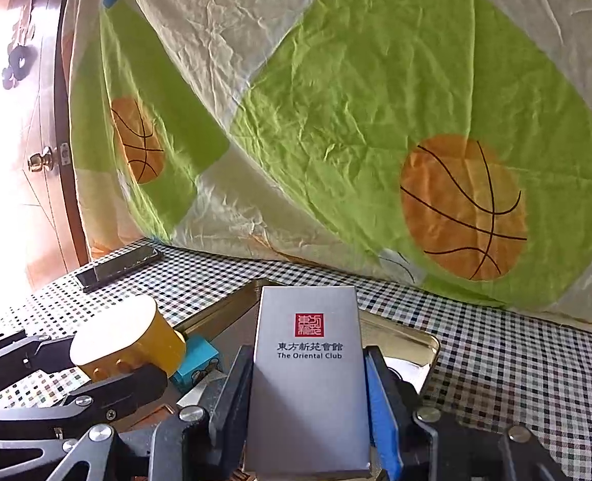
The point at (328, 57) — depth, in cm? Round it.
31 centimeters
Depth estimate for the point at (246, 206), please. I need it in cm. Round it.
45 centimeters
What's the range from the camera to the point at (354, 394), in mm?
94 millimeters
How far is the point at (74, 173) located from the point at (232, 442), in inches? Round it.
28 inches
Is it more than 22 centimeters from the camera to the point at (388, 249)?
yep
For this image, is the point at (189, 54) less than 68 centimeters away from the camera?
yep
